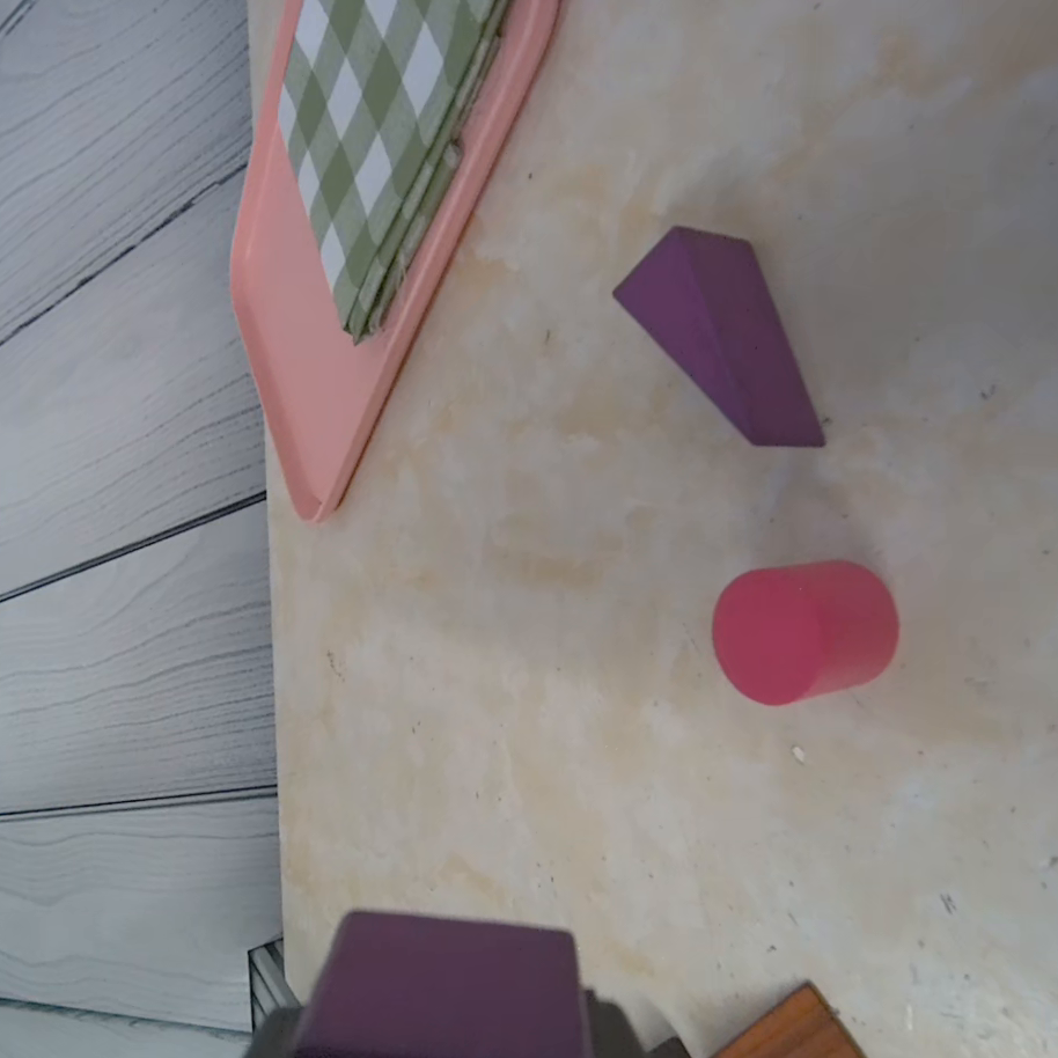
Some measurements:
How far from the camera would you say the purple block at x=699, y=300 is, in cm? 18.9 cm
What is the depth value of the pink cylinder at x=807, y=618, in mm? 172 mm
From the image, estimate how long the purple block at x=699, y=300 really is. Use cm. 5.7 cm
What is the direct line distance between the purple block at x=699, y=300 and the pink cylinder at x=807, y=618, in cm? 7.5 cm
